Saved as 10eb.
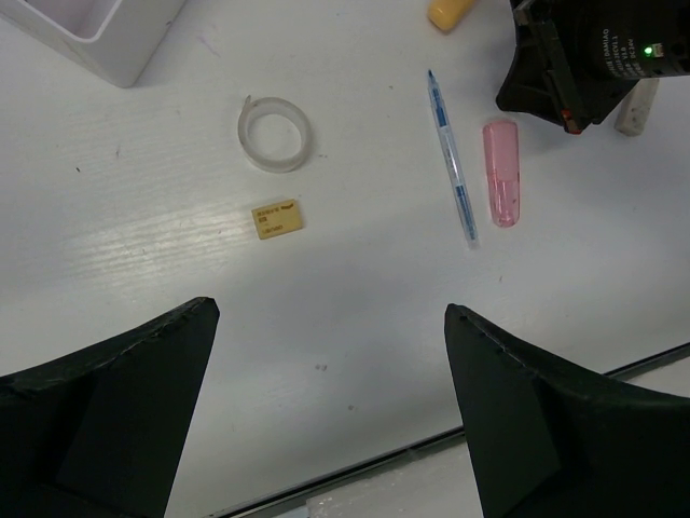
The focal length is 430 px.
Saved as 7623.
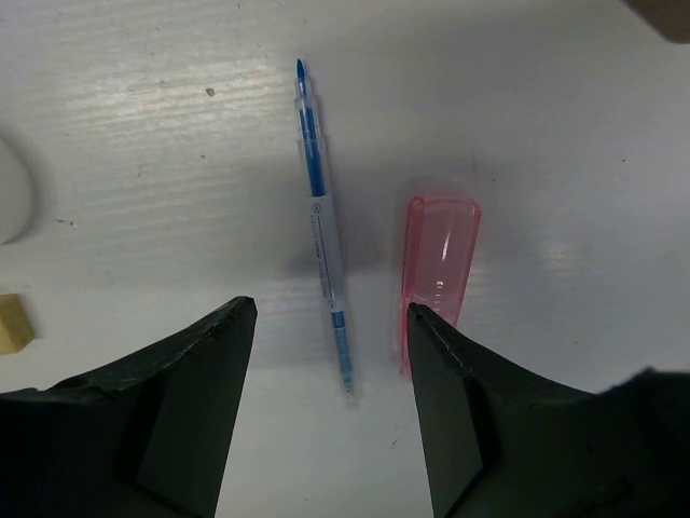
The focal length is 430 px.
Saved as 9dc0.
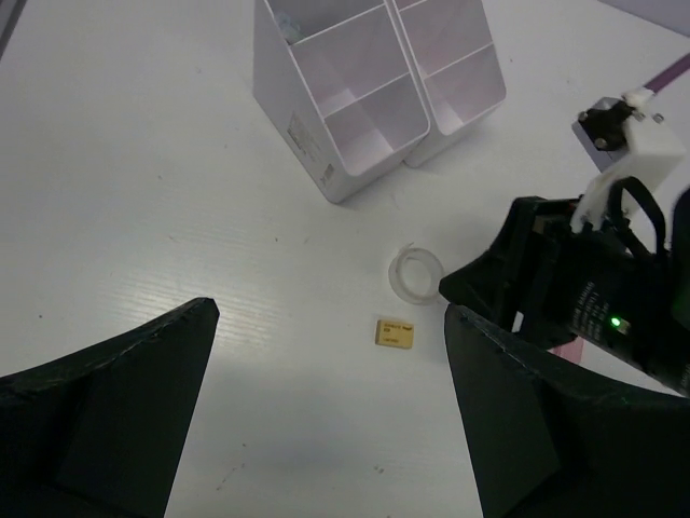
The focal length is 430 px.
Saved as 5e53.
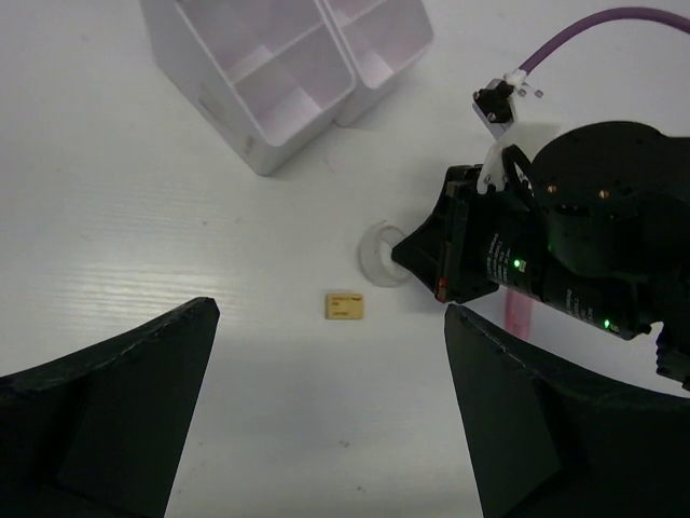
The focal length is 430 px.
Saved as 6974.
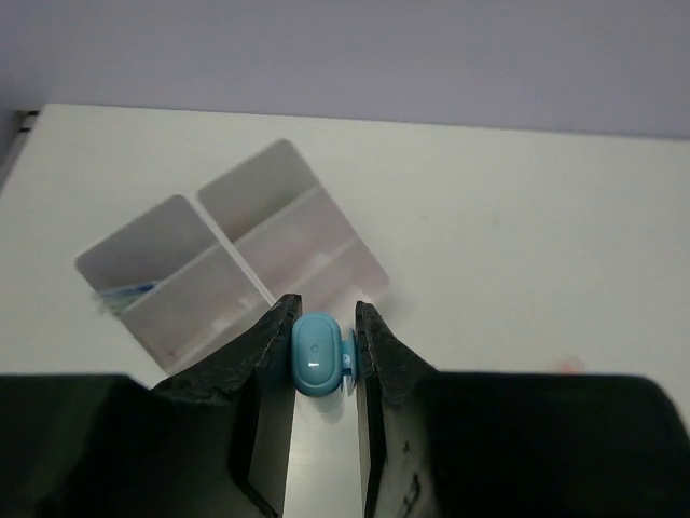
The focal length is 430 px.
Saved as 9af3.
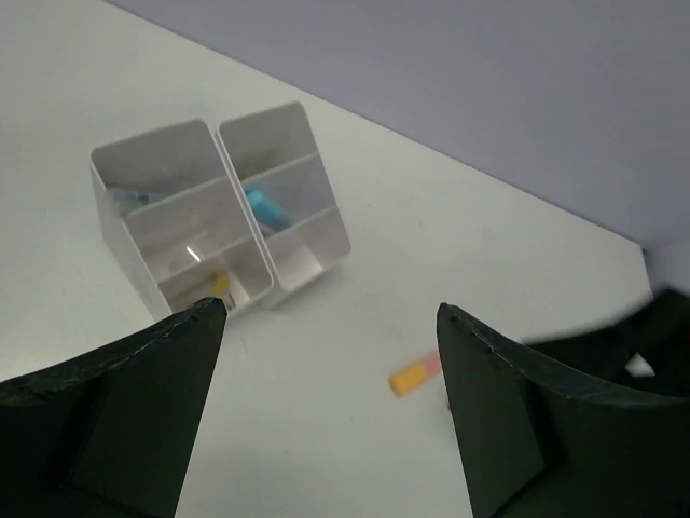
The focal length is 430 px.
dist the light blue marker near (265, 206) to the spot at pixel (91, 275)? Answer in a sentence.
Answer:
A straight line from the light blue marker near (265, 206) to the spot at pixel (91, 275) would be 174 millimetres long.
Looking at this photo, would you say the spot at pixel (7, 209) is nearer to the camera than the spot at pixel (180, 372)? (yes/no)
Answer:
No
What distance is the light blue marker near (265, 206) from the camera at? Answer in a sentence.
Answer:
As far as I can tell, the light blue marker near (265, 206) is 389 millimetres from the camera.
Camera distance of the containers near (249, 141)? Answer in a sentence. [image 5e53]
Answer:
The distance from the camera to the containers near (249, 141) is 326 millimetres.
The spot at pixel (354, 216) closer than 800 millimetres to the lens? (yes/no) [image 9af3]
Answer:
Yes
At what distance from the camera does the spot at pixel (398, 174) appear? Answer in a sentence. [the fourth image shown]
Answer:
The camera is separated from the spot at pixel (398, 174) by 417 millimetres.
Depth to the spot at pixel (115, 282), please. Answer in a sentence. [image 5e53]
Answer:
The spot at pixel (115, 282) appears at a camera distance of 327 millimetres.
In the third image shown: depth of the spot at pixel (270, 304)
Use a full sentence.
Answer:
The distance between the camera and the spot at pixel (270, 304) comes out to 373 millimetres.
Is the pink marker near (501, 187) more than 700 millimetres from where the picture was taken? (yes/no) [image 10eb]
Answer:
No
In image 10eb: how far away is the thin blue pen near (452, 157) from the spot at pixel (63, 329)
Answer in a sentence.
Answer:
A string stretched from the spot at pixel (63, 329) to the thin blue pen near (452, 157) would measure 312 millimetres.
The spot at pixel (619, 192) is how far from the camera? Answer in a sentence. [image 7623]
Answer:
The spot at pixel (619, 192) appears at a camera distance of 169 millimetres.
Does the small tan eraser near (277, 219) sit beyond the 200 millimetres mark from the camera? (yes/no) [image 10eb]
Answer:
Yes
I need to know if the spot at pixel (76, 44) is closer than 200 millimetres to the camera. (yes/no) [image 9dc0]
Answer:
No
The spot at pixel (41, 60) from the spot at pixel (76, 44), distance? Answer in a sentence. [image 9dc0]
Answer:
Measured in 3D, the distance from the spot at pixel (41, 60) to the spot at pixel (76, 44) is 32 millimetres.
